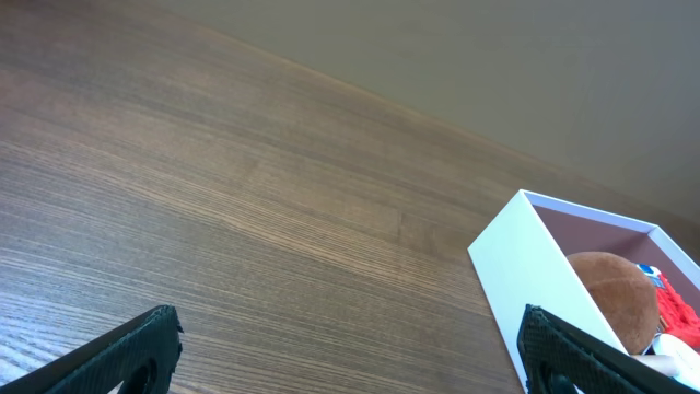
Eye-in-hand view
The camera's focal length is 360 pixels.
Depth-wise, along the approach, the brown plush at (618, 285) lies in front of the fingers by 16.3 centimeters.
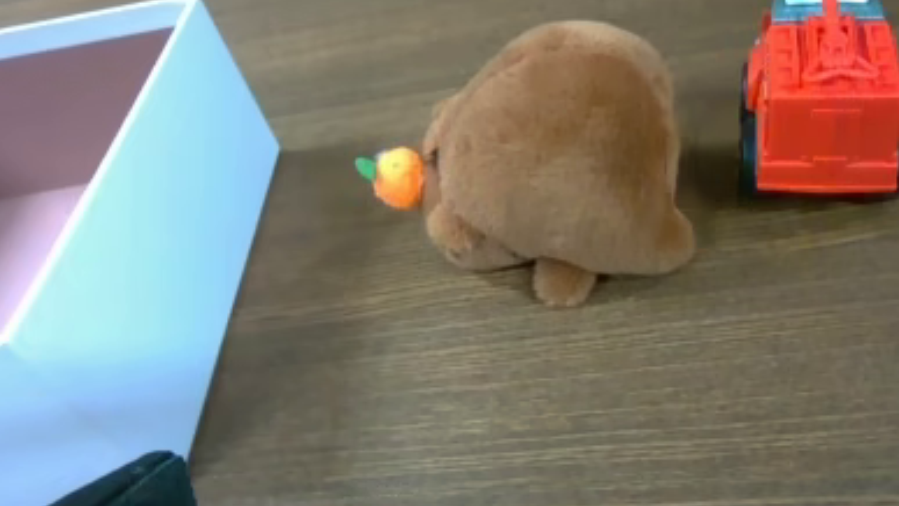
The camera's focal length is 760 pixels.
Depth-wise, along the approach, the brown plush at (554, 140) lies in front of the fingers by 16.5 centimeters.
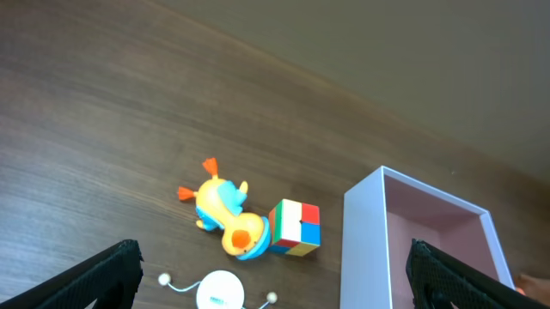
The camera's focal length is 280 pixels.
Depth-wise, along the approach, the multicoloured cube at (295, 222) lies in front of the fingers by 18.6 centimeters.
